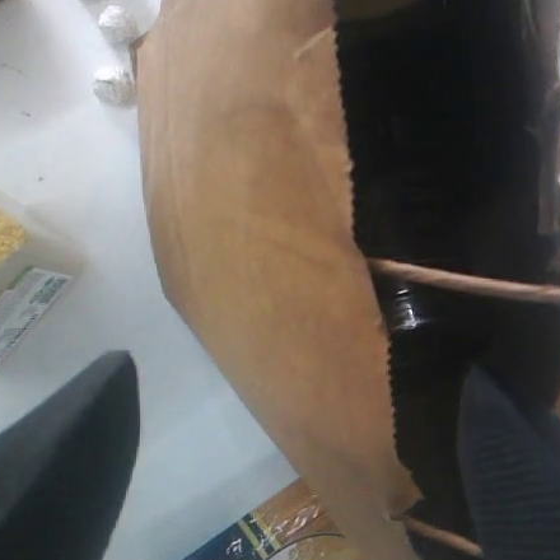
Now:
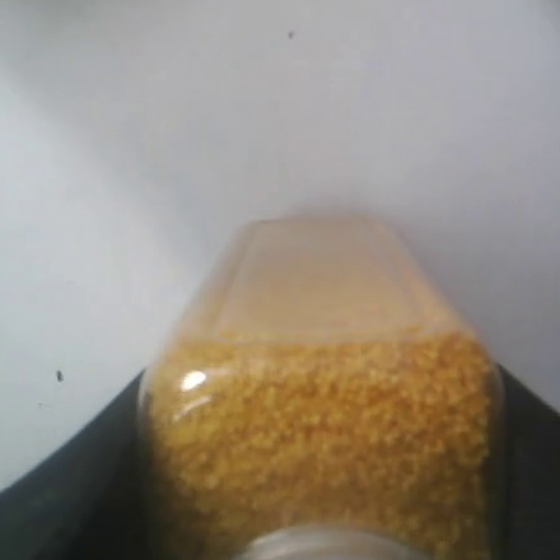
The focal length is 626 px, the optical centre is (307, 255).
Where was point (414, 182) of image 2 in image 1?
[110, 295]
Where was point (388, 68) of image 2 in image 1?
[106, 223]
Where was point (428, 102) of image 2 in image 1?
[127, 248]
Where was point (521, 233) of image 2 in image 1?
[174, 338]
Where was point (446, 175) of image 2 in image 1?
[131, 293]
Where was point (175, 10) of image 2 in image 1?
out of view
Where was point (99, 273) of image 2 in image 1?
out of view
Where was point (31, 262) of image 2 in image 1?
out of view
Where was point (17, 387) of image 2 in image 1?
out of view
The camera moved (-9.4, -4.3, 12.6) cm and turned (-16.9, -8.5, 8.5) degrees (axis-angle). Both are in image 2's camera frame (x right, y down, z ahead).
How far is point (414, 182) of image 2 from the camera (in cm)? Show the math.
In image 1: (110, 295)
Lens distortion: small
Corrected for the turn = (110, 295) rotated by (16.9, 8.5, -8.5) degrees = (200, 132)
Disparity in x = 200 - 414 = -214 px
Pixels from centre = 200 - 307 = -107 px
Depth = (focal length * move right - pixels from centre * move ahead) / disparity = (626 * (-9.4) - (-107) * 12.6) / (-214) = (-5884.4 - (-1348.2)) / (-214) = -4536.2 / (-214) = 21.2 cm
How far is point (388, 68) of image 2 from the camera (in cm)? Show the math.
In image 1: (106, 223)
Lens distortion: small
Corrected for the turn = (106, 223) rotated by (16.9, 8.5, -8.5) degrees = (181, 59)
Disparity in x = 181 - 388 = -207 px
Pixels from centre = 181 - 307 = -126 px
Depth = (focal length * move right - pixels from centre * move ahead) / disparity = (626 * (-9.4) - (-126) * 12.6) / (-207) = (-5884.4 - (-1587.6)) / (-207) = -4296.8 / (-207) = 20.8 cm
